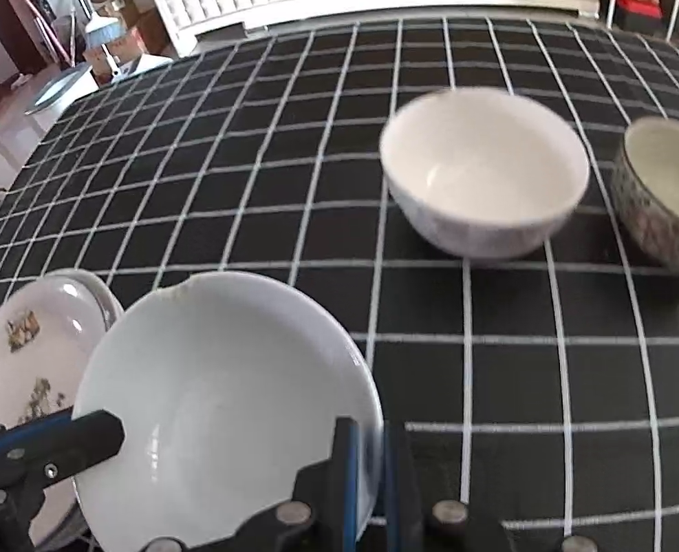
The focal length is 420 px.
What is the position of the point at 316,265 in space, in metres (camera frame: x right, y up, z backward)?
(-0.013, 0.006, -0.250)

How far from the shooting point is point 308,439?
0.457ft

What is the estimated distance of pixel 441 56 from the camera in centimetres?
36.5

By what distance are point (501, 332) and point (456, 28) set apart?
36.5 cm

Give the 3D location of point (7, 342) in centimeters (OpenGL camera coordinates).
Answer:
(-24.3, -4.0, -23.3)

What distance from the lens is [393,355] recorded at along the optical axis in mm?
210

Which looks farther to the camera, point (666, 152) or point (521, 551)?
point (666, 152)

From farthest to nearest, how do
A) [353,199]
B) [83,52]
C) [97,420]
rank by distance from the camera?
[83,52] > [353,199] > [97,420]

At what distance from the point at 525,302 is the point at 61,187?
1.494 ft

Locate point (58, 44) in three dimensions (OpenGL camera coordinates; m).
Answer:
(-1.373, 1.162, -1.478)

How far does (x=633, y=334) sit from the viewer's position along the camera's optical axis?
18.6 cm

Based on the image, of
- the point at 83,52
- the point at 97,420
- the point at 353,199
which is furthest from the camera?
the point at 83,52

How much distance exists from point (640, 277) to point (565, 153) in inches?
3.40

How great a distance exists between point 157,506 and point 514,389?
16.7 cm

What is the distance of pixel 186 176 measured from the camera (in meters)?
0.330

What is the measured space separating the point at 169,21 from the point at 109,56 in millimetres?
277

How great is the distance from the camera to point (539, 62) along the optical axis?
13.34 inches

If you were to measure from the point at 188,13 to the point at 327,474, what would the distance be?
5.944ft

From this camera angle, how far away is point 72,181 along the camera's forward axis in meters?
0.383

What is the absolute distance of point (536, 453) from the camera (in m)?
0.167

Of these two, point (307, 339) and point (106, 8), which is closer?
point (307, 339)

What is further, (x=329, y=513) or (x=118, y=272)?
(x=118, y=272)

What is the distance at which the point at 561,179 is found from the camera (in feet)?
0.647
